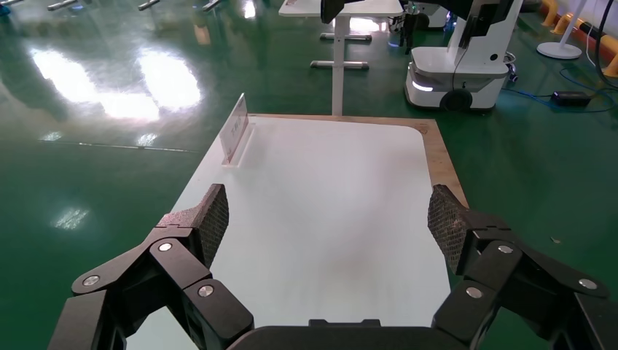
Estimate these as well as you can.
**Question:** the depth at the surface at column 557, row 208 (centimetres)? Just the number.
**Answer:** 160.7

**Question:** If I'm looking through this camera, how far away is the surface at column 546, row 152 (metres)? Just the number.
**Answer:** 1.925

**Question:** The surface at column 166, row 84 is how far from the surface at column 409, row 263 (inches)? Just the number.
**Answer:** 107.3

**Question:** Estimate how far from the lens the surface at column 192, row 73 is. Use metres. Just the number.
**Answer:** 2.868

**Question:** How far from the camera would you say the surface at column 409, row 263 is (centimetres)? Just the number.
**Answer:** 60.6

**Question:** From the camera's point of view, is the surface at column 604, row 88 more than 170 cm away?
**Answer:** yes

